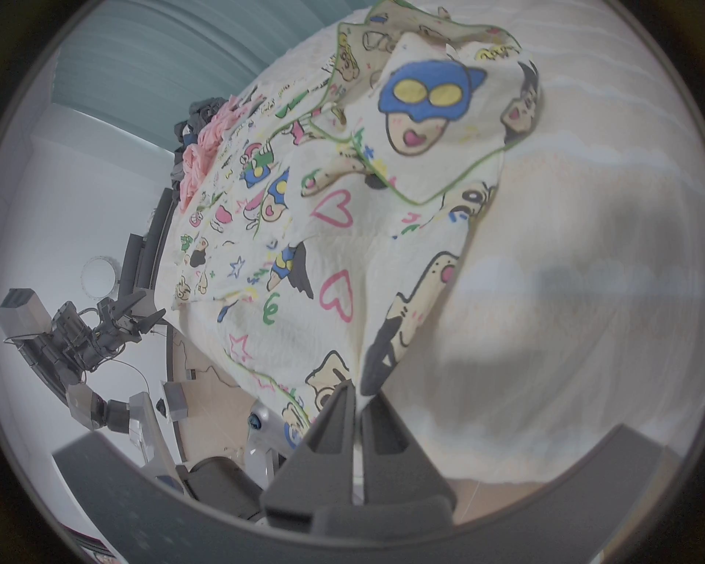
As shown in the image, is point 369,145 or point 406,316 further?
point 369,145

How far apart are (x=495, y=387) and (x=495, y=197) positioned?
8.6cm

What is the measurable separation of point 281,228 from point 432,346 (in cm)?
13.7

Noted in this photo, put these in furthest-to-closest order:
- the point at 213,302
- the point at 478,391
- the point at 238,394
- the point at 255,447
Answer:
1. the point at 238,394
2. the point at 255,447
3. the point at 213,302
4. the point at 478,391

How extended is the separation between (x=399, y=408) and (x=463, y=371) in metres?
0.035

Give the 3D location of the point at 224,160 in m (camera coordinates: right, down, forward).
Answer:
(-0.299, -0.285, 0.343)

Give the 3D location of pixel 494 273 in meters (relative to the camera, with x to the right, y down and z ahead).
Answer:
(0.060, -0.004, 0.069)

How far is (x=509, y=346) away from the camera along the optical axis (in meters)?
0.062

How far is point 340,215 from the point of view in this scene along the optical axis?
0.097 m

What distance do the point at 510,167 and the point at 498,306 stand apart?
0.236 ft

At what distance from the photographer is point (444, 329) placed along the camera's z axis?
0.249 ft

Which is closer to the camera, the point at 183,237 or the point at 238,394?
the point at 183,237

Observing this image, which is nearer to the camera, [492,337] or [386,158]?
[492,337]

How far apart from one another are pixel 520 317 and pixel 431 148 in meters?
0.091

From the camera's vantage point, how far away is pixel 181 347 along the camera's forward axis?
1.573m

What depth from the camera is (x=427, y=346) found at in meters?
0.078

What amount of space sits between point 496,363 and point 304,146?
0.175 meters

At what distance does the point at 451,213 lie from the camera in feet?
0.254

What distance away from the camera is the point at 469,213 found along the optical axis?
0.241ft

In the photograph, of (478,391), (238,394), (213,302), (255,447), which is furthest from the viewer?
(238,394)

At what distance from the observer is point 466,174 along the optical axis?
0.084 metres

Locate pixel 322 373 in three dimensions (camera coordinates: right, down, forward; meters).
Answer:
(-0.017, 0.052, 0.101)

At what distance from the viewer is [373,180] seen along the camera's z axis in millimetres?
101
